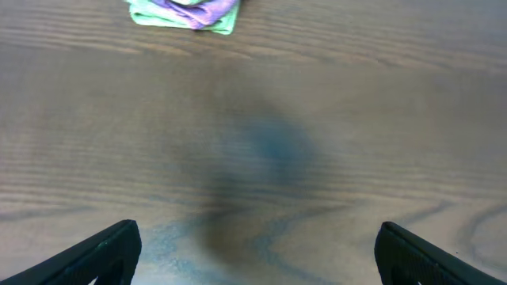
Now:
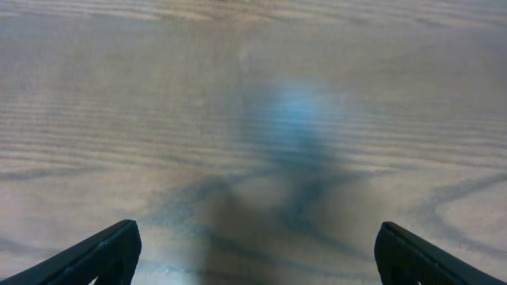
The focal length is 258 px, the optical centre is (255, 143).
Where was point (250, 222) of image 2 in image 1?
[227, 255]
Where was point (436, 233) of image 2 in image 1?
hidden
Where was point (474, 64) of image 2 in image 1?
[422, 104]
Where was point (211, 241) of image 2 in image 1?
[192, 274]
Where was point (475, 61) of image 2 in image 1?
[424, 101]
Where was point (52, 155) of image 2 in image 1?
[39, 196]
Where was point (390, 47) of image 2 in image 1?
[353, 86]
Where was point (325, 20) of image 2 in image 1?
[296, 59]
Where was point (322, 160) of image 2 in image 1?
[289, 196]
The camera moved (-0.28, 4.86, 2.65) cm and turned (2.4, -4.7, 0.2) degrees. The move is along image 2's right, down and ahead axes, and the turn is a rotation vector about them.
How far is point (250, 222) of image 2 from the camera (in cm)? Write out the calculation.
Match in image 1: (227, 255)
Lens distortion: small
Corrected for the turn = (227, 255) rotated by (-2.4, 4.7, -0.2) degrees = (248, 267)
Parallax in y = 267 - 222 = 45 px
Pixels from centre = 267 - 143 = 124 px
Depth = (focal length * move down - pixels from centre * move ahead) / parallax = (258 * 4.86 - 124 * 2.65) / 45 = (1253.88 - 328.6) / 45 = 925.28 / 45 = 20.6 cm
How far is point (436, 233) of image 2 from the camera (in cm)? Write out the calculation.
Match in image 1: hidden, so can't triangulate
Depth by eye: about 19.8 cm
